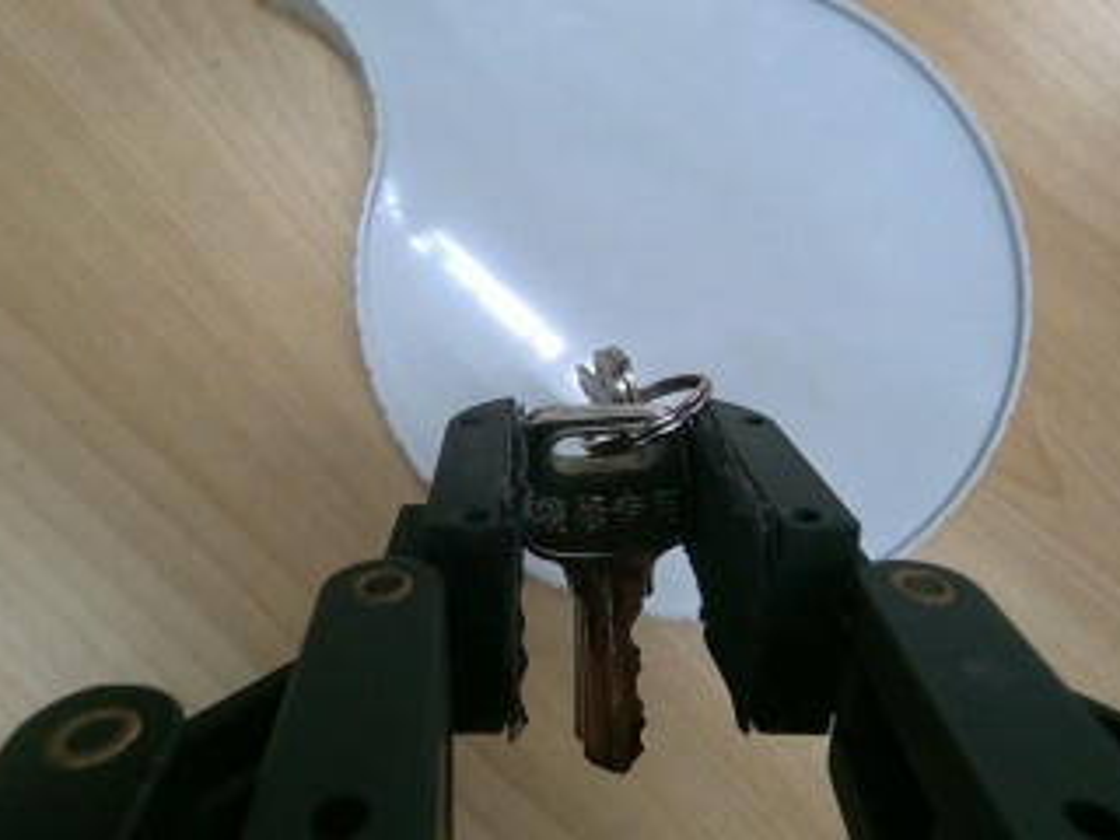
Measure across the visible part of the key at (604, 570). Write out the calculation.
Real size ≈ 4.8 cm
Edge pixels: (599, 764), (610, 407)
Size in pixels = √((610 − 599)² + (764 − 407)²) = 357 px
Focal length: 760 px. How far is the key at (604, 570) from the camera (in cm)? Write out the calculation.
Distance = focal length × real size ÷ size in pixels = 760 × 4.8 ÷ 357 = 10.2 cm
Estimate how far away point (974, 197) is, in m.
0.195
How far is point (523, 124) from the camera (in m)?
0.194
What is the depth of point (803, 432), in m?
0.187
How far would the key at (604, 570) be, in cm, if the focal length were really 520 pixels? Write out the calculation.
Distance = focal length × real size ÷ size in pixels = 520 × 4.8 ÷ 357 = 7.0 cm
